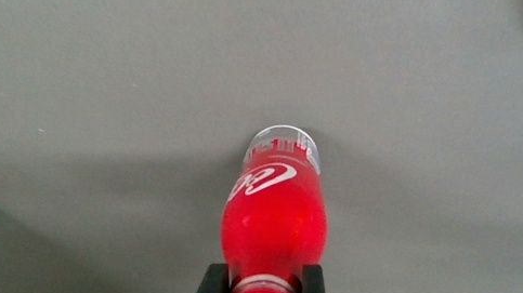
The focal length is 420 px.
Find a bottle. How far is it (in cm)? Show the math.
Pixel: (274, 215)
Opposite edges: (224, 254), (320, 255)
Apparent size = sqrt((320 - 224)^2 + (255 - 254)^2) = 96 px
Actual size: about 4.0 cm
Distance = focal length * actual size / apparent size = 420 * 4.0 / 96 = 17.5 cm
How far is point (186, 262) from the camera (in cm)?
35.3
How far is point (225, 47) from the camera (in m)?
0.305
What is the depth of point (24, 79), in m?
0.316
